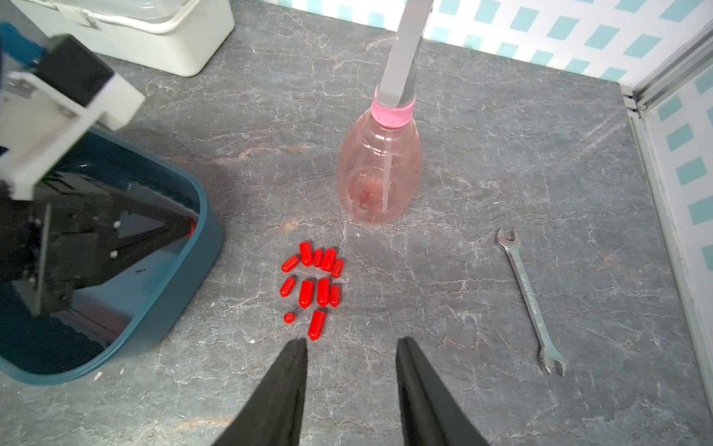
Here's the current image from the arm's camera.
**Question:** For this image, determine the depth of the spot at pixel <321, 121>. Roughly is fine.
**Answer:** 35 cm

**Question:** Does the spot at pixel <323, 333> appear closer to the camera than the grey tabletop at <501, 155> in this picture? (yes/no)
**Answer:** yes

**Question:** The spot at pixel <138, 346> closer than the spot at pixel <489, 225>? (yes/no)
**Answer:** yes

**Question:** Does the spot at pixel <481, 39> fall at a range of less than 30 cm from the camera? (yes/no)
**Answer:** no

